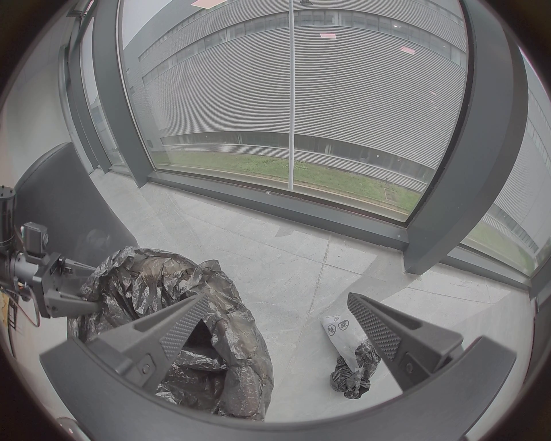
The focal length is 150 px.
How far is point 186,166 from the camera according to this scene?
2.225 feet

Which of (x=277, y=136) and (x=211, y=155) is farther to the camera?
(x=211, y=155)

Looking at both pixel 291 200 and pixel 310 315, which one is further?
pixel 291 200

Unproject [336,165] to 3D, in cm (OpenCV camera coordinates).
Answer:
(17.8, -16.4, 40.4)

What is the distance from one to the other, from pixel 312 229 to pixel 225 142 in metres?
0.442

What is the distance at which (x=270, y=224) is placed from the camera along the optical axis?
511mm

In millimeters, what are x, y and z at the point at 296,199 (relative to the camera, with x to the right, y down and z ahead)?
(74, -80, 521)

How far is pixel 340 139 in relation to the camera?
0.348 m

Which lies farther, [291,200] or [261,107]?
[291,200]

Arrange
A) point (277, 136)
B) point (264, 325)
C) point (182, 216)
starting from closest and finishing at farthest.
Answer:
point (264, 325) → point (277, 136) → point (182, 216)

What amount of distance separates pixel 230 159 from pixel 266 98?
27.0 centimetres

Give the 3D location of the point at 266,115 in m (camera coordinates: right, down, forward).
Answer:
(-0.028, -0.311, 0.379)

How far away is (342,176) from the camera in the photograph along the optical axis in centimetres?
41.9

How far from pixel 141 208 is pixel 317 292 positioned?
890 millimetres

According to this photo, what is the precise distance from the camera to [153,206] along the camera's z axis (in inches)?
24.14

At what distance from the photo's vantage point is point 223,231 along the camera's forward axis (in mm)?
494

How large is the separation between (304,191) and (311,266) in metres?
0.259

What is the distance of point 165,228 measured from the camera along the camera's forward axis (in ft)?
1.674

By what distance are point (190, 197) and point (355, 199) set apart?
2.285 ft

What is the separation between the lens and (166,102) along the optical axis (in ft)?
1.427

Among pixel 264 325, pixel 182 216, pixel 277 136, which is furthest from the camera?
pixel 182 216

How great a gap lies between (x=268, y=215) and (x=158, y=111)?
72.4 centimetres

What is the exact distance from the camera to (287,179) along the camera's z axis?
20.07 inches
